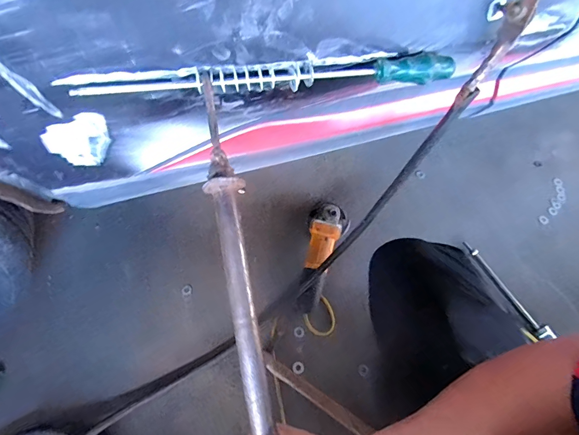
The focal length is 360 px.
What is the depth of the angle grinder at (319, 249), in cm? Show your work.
Edge pixels: (326, 201), (311, 312)
Physical size across the view ≈ 26.9 cm
Size in the image = √((326 - 311)² + (312 - 201)²) = 112 px
Depth = focal length · physical size / size in the image = 360 · 26.9 / 112 = 86.5 cm
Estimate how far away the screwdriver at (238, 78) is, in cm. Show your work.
Edge pixels: (75, 88), (455, 66)
Physical size across the view ≈ 39.1 cm
Size in the image = √((455 - 75)² + (88 - 66)²) = 381 px
Depth = focal length · physical size / size in the image = 360 · 39.1 / 381 = 36.9 cm
